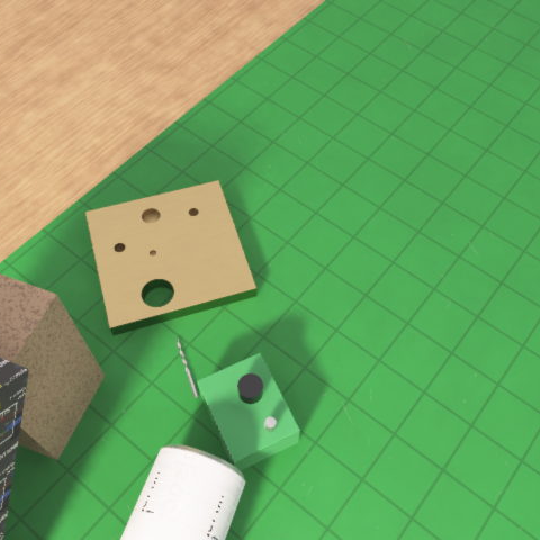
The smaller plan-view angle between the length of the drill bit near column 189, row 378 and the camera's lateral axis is 69 deg.
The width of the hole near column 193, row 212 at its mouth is 1cm.
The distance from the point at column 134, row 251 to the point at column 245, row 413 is 21cm.
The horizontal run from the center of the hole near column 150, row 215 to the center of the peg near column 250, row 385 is 23cm.
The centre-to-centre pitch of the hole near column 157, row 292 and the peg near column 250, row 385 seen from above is 14cm.
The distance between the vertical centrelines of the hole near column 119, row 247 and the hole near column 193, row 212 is 9cm.
